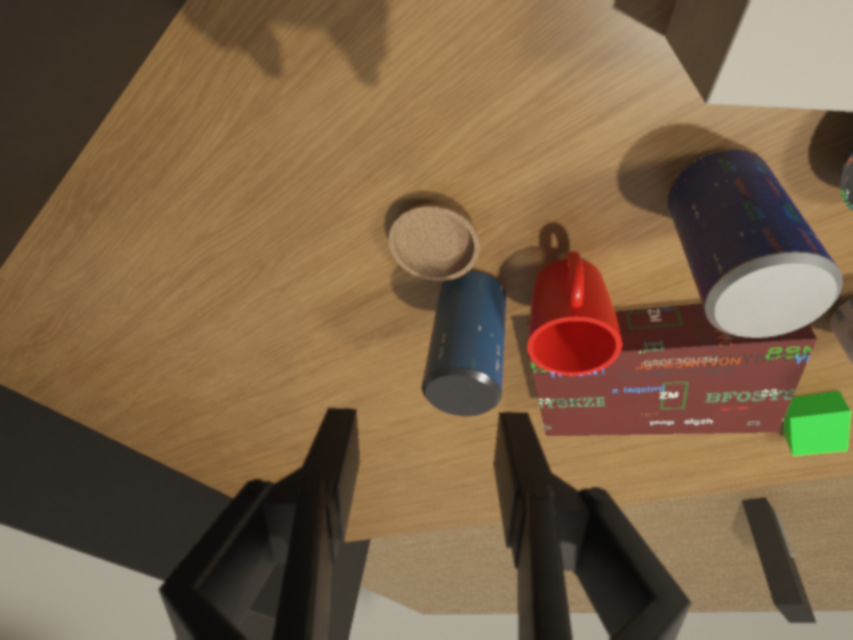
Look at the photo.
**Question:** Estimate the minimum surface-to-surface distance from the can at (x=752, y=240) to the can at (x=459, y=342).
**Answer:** 15.0cm

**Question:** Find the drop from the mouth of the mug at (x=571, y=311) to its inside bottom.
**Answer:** 7.4cm

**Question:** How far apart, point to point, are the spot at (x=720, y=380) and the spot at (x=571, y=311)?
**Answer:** 17.7cm

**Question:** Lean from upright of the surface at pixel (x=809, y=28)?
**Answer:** 90°

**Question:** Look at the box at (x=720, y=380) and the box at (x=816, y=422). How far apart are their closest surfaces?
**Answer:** 2.7cm

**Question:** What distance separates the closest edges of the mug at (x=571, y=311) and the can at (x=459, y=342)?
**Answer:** 2.1cm

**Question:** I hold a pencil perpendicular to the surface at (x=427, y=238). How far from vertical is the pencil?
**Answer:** 0°

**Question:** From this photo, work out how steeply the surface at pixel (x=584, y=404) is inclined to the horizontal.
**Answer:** 0°

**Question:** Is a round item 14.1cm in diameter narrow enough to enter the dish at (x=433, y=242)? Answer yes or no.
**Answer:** no

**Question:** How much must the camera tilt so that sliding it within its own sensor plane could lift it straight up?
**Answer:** 42°

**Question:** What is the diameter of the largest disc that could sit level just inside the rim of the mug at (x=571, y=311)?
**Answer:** 6.6cm

